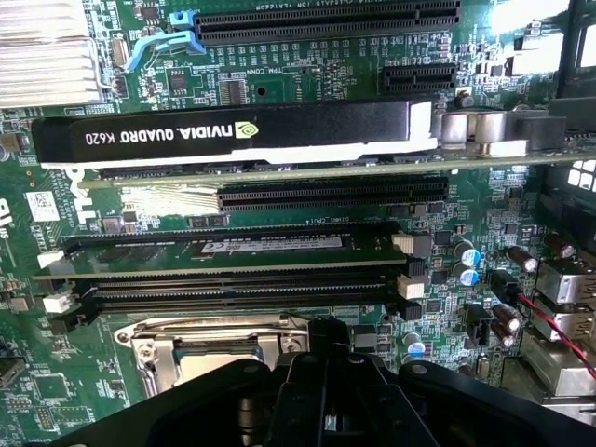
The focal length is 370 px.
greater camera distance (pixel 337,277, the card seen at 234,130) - pixel 337,277
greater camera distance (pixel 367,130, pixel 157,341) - pixel 157,341
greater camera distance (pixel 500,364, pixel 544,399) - pixel 500,364
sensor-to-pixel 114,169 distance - 3 inches
